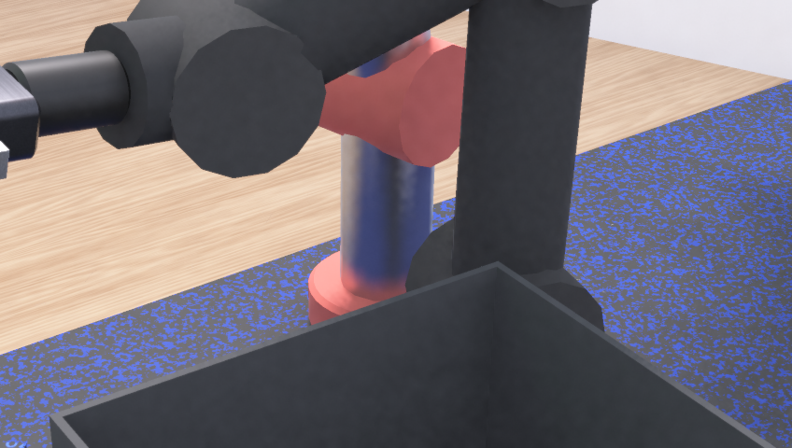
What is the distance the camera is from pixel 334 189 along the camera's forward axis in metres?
2.849

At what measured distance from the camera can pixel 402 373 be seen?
0.820 m

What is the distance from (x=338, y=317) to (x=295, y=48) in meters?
0.153

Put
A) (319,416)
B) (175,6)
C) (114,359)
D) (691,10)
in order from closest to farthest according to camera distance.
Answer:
1. (319,416)
2. (175,6)
3. (114,359)
4. (691,10)

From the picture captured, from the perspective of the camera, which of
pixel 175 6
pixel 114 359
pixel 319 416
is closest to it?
pixel 319 416

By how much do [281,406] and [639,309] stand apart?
50.5 cm

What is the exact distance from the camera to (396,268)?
3.735ft

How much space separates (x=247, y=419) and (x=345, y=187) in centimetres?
38.1

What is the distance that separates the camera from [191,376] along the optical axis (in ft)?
2.414

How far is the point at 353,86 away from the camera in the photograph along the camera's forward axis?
42.09 inches

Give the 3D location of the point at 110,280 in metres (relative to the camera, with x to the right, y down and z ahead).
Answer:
(-0.470, 0.093, 2.544)

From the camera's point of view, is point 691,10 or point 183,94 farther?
point 691,10

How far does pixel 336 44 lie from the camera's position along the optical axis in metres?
0.834

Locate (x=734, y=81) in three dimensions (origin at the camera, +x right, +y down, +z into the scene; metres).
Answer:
(0.733, -0.308, 3.345)

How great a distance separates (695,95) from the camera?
327.3cm

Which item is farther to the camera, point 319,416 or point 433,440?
point 433,440

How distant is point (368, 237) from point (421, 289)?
32.5 centimetres

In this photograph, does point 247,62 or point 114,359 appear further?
point 114,359

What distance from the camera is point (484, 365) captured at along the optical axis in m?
0.857

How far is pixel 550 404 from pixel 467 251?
5.02 inches

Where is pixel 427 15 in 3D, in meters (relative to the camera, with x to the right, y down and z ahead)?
(0.017, -0.113, 0.834)

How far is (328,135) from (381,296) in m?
1.923

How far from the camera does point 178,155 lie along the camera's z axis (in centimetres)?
296.1
